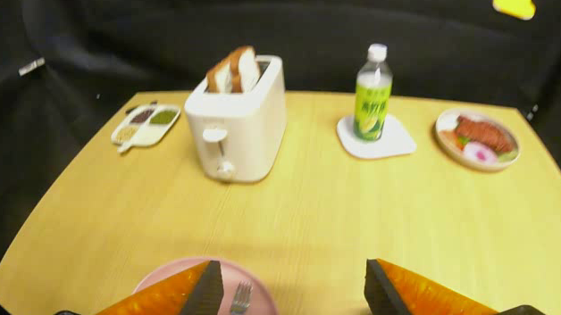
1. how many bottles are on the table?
one
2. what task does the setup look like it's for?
It looks like a breakfast or meal setup task, probably moving food or dishes around the table.
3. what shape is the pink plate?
round
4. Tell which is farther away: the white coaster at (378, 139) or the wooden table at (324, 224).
the white coaster
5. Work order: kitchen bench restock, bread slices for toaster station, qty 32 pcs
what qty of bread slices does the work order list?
32 pcs
